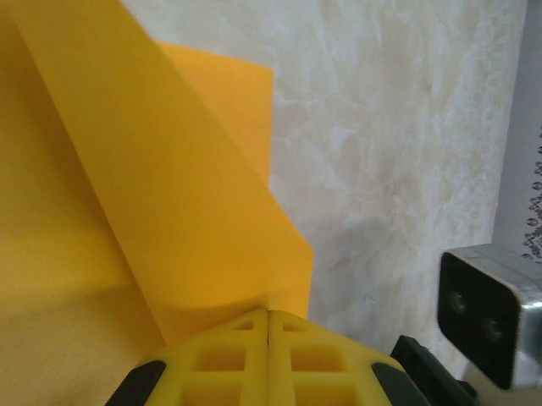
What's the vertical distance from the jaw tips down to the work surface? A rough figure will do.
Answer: 2 cm
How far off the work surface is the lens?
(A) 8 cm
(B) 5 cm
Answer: A
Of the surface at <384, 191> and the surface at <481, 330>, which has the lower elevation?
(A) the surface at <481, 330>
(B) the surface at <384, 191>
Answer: B
